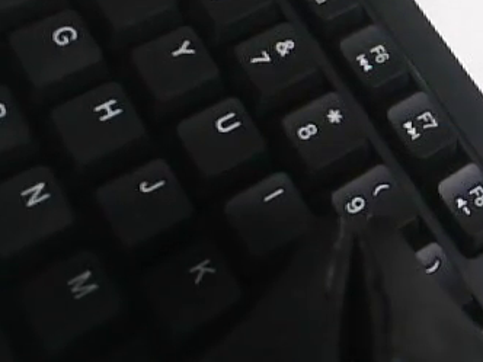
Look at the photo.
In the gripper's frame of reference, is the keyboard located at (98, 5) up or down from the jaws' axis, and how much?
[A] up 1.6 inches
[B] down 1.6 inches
[A] up 1.6 inches
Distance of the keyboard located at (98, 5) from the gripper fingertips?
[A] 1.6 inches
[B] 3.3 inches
[B] 3.3 inches
